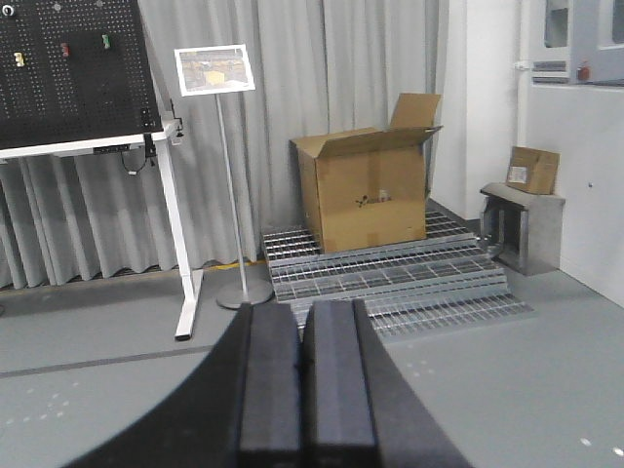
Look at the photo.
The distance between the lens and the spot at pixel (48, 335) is 214 cm.
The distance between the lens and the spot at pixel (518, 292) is 215 cm.
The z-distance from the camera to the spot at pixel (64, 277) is 261 cm.
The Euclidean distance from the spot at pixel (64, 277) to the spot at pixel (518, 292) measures 228 cm.
